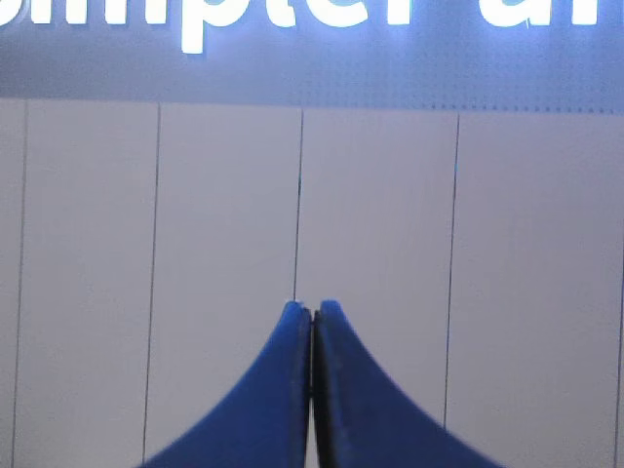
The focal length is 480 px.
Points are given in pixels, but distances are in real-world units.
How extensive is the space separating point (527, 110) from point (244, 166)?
338 mm

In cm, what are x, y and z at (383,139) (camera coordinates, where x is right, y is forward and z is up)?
(8.3, 57.0, 9.1)

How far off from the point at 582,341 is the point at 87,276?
60.2 cm

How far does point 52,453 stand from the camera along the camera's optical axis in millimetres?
632

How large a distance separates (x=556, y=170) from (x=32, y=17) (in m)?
0.679

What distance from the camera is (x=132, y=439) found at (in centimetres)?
61.6

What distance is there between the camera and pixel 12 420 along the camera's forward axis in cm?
64.1

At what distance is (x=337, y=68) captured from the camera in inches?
22.67

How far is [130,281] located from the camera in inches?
24.24

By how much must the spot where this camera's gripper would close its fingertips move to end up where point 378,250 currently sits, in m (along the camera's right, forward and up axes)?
(0.079, 0.449, -0.015)

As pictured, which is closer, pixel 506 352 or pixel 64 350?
pixel 506 352

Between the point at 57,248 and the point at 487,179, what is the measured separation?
0.546 meters

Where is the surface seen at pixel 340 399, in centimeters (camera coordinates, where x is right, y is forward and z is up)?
(0.4, 7.6, -2.9)

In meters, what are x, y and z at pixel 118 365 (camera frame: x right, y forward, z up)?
(-0.250, 0.618, -0.191)

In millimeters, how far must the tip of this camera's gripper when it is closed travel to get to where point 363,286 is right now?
459

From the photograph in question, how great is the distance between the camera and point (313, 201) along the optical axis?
0.581 metres

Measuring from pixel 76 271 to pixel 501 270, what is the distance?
0.528 m

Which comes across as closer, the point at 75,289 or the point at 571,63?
the point at 571,63

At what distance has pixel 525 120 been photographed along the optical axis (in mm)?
550

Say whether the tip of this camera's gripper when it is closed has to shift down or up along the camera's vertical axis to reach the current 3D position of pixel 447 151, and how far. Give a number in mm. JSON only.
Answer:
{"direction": "up", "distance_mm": 101}

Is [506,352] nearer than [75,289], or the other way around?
[506,352]

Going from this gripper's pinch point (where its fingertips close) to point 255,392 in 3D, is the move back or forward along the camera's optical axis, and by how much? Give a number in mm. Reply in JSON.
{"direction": "back", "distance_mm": 43}

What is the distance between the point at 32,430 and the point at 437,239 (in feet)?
1.905

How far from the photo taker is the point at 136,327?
24.21 inches

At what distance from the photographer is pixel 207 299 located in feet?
1.968
